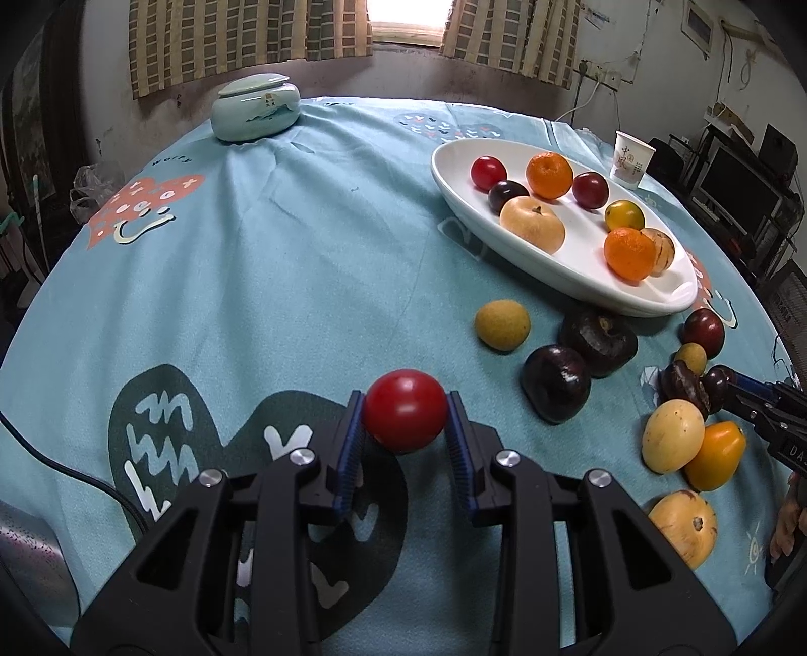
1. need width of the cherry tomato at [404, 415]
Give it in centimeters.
Looks like 3 centimeters.
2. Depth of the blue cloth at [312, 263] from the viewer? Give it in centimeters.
Around 18 centimeters.
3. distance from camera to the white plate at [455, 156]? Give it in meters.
It's 0.25 meters away.
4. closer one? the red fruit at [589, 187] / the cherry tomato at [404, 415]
The cherry tomato is closer to the camera.
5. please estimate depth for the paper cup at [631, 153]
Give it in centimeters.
It's 33 centimeters away.
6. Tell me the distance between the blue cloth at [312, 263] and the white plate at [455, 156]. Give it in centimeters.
Approximately 17 centimeters.
